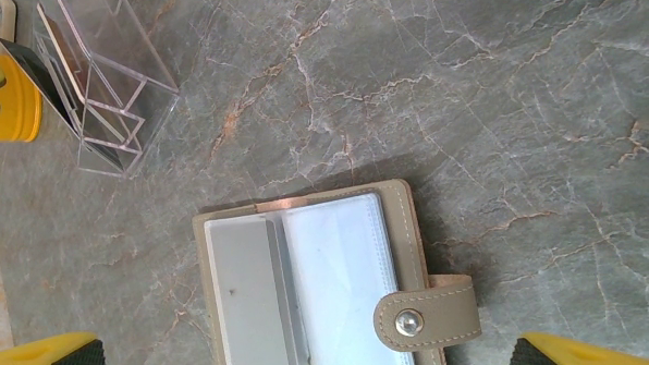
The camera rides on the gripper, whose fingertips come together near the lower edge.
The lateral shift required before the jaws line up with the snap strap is 4 cm to the right.
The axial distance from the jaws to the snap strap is 5 cm.
